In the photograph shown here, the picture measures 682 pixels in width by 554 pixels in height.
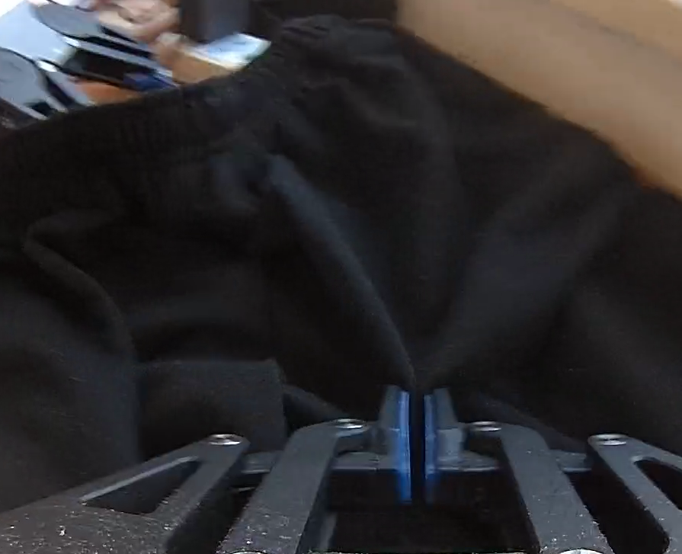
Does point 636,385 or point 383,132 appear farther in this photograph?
point 383,132

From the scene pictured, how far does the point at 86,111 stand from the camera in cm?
20.1

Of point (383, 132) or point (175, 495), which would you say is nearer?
point (175, 495)

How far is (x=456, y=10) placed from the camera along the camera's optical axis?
15.92 inches

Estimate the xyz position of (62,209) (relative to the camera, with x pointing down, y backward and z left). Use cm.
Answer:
(-2.7, -21.3, 11.4)

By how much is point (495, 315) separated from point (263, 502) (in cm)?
12.7

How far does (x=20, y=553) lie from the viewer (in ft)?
0.187

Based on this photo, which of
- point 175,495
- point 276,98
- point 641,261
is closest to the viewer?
point 175,495

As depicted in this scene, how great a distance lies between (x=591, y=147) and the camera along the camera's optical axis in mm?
234

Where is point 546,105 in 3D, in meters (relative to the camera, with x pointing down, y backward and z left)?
(-0.117, -0.356, -0.137)

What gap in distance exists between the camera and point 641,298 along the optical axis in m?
0.191

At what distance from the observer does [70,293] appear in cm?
18.1

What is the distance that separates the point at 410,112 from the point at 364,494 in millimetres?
194

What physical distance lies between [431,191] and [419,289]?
1.84 inches

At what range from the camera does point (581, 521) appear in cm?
6.4

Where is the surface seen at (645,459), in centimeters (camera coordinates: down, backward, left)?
(2.9, -7.8, -4.7)

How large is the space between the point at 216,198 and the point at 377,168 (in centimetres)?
6.7

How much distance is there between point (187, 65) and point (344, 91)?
171 mm

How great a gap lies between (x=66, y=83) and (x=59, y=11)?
0.090 m

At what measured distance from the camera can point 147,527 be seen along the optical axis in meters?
0.065

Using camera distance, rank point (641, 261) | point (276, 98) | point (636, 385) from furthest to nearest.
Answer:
point (276, 98) > point (641, 261) > point (636, 385)

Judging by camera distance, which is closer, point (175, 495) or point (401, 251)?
point (175, 495)

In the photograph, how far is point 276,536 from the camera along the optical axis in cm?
6.5
